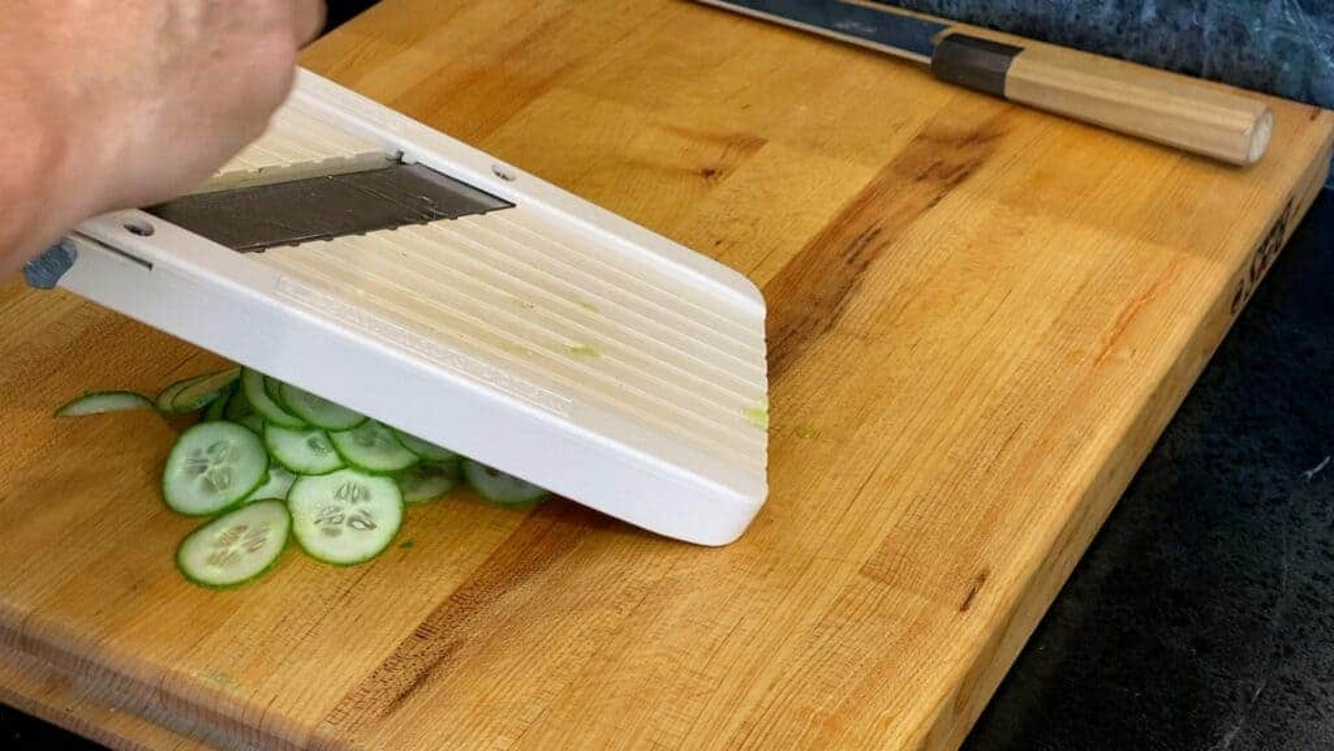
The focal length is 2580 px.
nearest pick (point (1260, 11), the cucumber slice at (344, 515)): the cucumber slice at (344, 515)
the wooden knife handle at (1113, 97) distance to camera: 97.7 centimetres
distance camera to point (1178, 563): 85.8 centimetres
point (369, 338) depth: 75.0 centimetres
